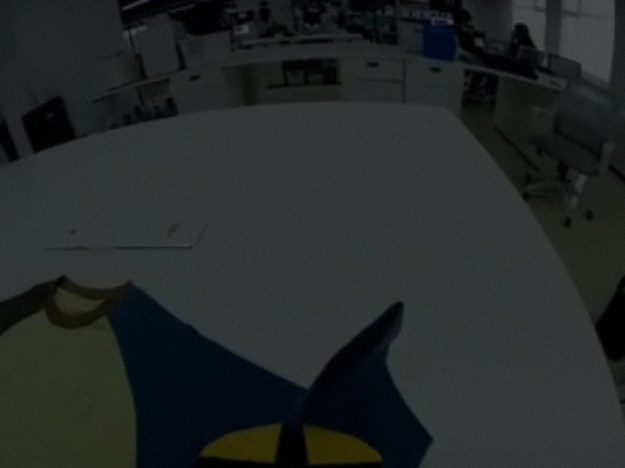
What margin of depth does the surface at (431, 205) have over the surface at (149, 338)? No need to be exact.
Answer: 155 mm
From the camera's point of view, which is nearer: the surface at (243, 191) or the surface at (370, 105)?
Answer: the surface at (243, 191)
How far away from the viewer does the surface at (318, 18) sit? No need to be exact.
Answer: 4571 mm
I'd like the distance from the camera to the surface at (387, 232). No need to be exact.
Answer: 371 mm
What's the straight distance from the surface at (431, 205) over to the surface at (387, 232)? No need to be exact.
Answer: 88 mm
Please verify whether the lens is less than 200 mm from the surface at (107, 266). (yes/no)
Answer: no
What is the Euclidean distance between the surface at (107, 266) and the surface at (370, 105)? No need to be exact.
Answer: 680 mm
